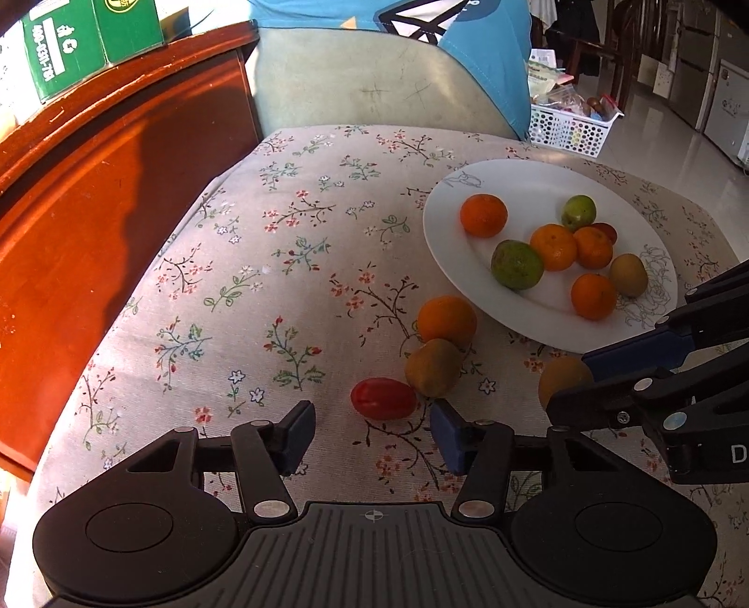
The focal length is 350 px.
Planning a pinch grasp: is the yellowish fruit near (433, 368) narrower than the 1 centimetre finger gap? No
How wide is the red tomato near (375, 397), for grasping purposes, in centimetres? It measures about 2.0 centimetres.
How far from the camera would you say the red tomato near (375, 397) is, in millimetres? Maybe 158 millimetres.
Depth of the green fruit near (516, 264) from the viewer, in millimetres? Somewhere near 187 millimetres.
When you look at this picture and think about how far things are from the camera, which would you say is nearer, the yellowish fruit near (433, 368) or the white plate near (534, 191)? Looks like the yellowish fruit.
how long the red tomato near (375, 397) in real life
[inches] About 1.2 inches.
